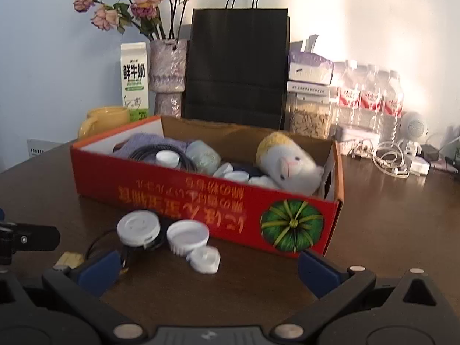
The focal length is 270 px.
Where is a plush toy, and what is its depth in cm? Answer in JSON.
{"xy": [294, 170], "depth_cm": 29.4}
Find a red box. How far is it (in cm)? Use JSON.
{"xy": [236, 212], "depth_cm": 25.7}
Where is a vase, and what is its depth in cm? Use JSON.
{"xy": [167, 54], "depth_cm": 65.2}
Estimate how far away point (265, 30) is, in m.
0.559
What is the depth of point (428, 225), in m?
0.308
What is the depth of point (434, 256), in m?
0.243
